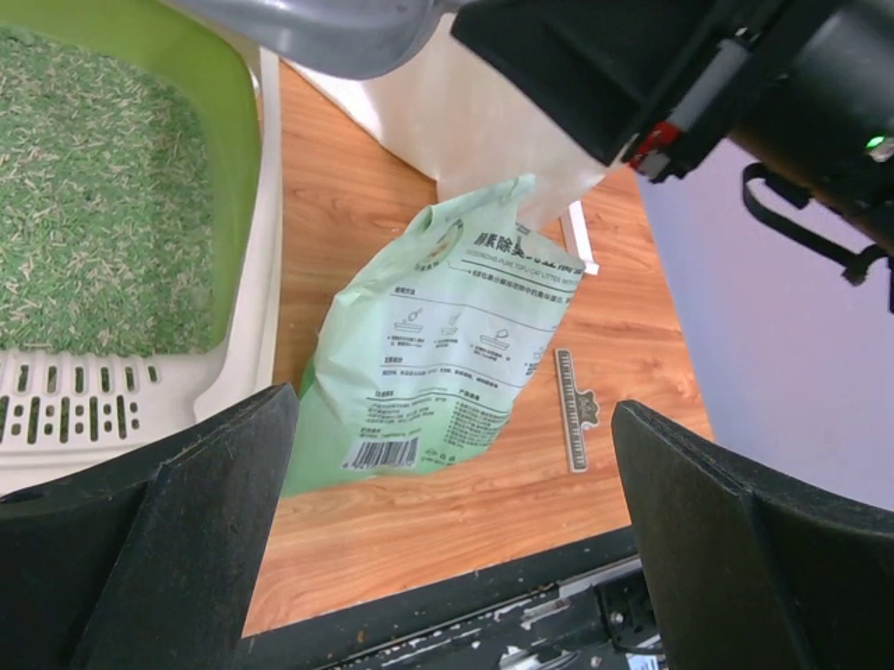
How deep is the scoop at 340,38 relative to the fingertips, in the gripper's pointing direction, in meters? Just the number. 0.17
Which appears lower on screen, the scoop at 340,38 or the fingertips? The fingertips
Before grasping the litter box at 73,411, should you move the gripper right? No
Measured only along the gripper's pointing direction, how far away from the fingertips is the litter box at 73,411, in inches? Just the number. 3
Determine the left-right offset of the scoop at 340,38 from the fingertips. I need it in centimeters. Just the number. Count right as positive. -5
